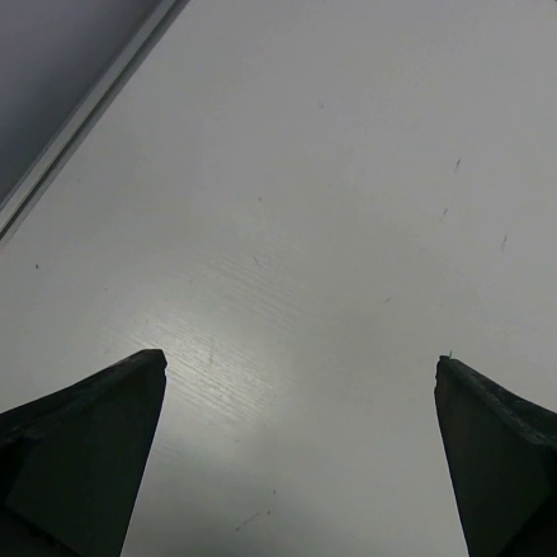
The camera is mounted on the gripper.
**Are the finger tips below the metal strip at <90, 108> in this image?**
Yes.

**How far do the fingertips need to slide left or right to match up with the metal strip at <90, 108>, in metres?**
About 0.191 m left, I think.

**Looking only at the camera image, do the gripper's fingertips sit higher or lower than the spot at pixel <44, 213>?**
In the camera image, the gripper's fingertips appear lower than the spot at pixel <44, 213>.

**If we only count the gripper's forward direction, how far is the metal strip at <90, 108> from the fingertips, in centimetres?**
I'd say 31.7 cm.

